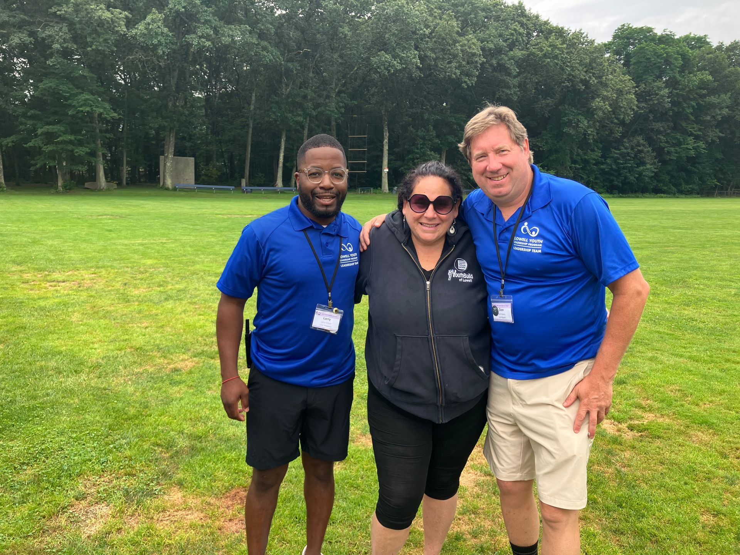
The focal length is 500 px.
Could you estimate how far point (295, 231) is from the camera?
8.27 ft

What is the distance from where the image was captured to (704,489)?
11.5 feet

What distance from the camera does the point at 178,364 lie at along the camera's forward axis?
220 inches

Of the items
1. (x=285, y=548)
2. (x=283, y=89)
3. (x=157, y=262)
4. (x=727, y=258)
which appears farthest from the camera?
(x=283, y=89)

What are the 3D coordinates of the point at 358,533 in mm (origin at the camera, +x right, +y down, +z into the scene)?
(-69, 1563, 3068)

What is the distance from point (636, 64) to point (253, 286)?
67849 mm

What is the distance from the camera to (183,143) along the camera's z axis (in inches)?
1800

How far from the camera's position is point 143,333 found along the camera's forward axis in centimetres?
644

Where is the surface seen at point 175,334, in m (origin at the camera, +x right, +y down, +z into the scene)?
(-2.50, 0.74, 6.46)

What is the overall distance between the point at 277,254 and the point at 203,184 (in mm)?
42533

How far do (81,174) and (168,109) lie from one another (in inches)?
522

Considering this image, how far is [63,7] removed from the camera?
30.5m

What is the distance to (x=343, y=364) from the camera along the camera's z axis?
2.64 meters

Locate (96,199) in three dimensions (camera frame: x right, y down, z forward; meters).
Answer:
(-15.41, -4.43, 28.38)

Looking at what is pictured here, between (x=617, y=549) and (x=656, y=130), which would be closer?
(x=617, y=549)

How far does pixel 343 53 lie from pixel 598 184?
98.3ft

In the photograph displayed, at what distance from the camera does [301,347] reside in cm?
251

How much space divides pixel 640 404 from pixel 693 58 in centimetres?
6888

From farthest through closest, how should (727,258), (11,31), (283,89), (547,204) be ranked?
(283,89)
(11,31)
(727,258)
(547,204)

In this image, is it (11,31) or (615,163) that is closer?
(11,31)

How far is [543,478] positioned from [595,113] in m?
51.9

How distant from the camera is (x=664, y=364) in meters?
5.82

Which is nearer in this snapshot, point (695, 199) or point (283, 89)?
point (283, 89)
